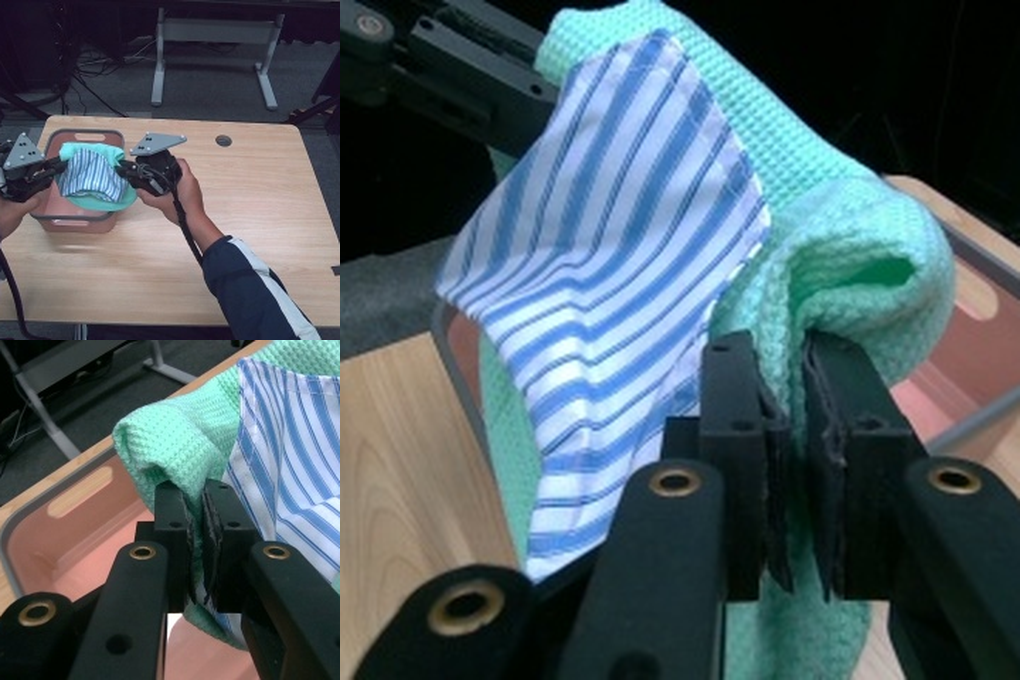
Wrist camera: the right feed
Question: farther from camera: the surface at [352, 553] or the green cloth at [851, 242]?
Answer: the surface at [352, 553]

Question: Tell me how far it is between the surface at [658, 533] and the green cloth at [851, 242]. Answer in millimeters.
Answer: roughly 57 mm

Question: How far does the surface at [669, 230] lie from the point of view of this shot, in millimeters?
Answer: roughly 129 mm

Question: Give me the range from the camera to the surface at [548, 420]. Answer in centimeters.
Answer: roughly 11.2 cm

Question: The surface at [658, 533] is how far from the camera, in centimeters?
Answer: roughly 6.1 cm

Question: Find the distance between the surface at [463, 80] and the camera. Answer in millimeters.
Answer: roughly 148 mm

